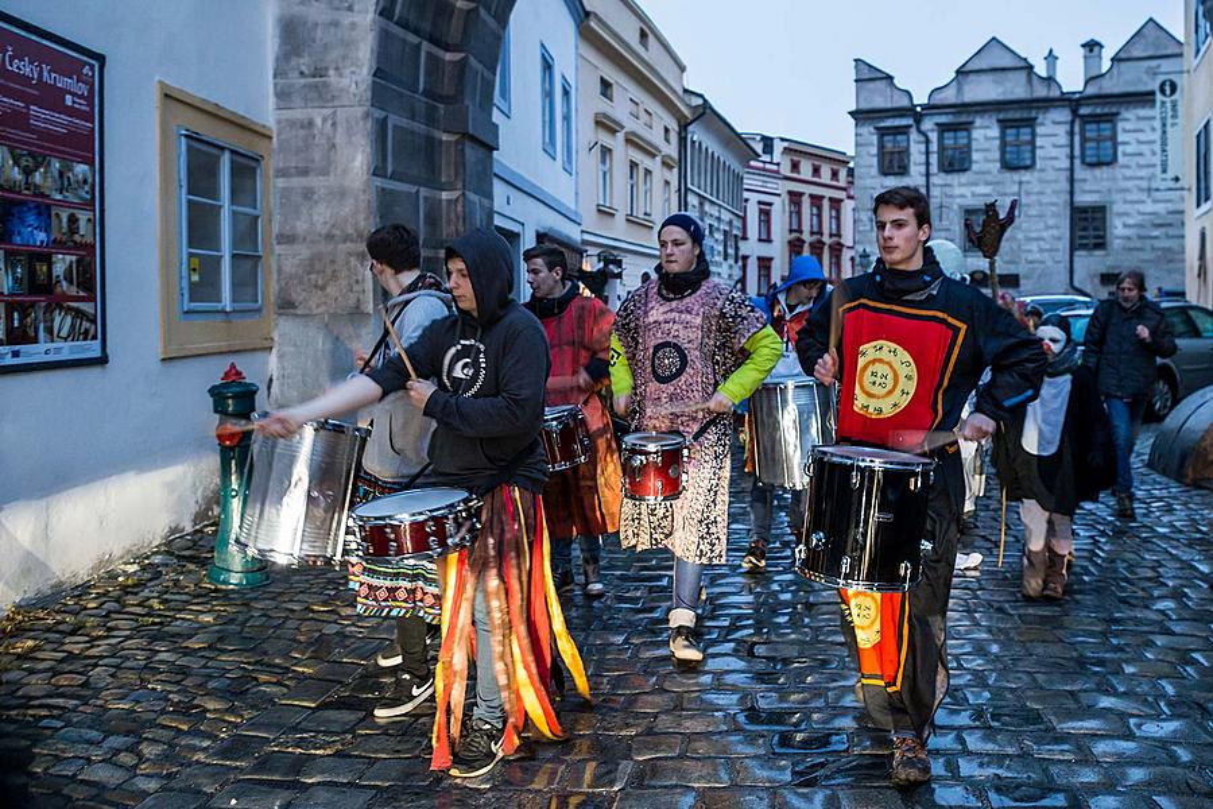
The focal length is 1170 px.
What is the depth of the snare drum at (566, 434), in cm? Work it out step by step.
Edge pixels: (565, 405), (565, 470)
Actual size ≈ 28.9 cm
Size in pixels = 470 - 405 = 65 px
Distance from the camera = focal length × actual size / size in pixels = 1170 × 28.9 / 65 = 520.2 cm
